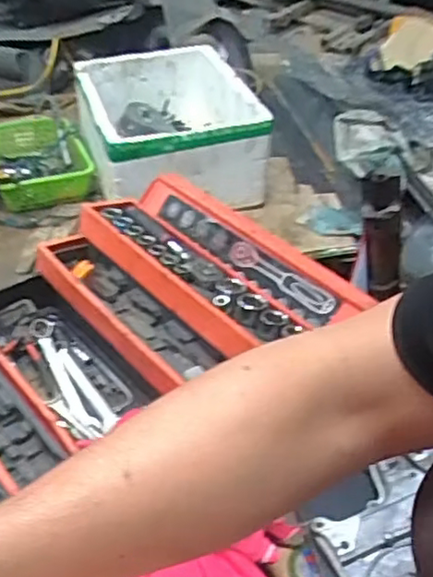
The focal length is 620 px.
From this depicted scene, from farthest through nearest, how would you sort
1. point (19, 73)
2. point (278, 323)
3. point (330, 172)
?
point (19, 73), point (330, 172), point (278, 323)

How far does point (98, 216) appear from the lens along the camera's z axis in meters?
0.990

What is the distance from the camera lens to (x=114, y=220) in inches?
39.97

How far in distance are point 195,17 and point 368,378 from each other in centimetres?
200.9

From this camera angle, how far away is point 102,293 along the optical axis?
94.0cm

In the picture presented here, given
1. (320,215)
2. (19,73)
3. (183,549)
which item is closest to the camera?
(183,549)

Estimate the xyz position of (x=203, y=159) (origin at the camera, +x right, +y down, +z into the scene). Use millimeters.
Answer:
(-30, -231, 1253)

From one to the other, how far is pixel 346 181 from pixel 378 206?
72.5 cm

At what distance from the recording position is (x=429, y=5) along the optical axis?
2390 millimetres

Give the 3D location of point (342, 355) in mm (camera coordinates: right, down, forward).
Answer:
(60, 34, 312)

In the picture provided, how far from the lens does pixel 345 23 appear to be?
238.3 cm

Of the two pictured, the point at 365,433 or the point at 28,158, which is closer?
the point at 365,433

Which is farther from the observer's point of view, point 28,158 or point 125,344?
point 28,158

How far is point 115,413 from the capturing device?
0.878 meters

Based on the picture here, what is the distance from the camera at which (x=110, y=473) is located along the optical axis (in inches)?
10.67

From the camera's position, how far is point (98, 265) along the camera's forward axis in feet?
3.300

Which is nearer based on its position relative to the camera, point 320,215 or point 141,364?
point 141,364

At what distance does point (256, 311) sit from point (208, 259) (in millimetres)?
151

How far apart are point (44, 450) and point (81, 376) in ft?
0.805

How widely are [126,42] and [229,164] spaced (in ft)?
2.900

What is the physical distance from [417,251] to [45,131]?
865 mm

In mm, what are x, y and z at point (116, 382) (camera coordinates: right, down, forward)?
(-151, 142, 923)

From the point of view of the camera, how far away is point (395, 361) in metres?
0.299
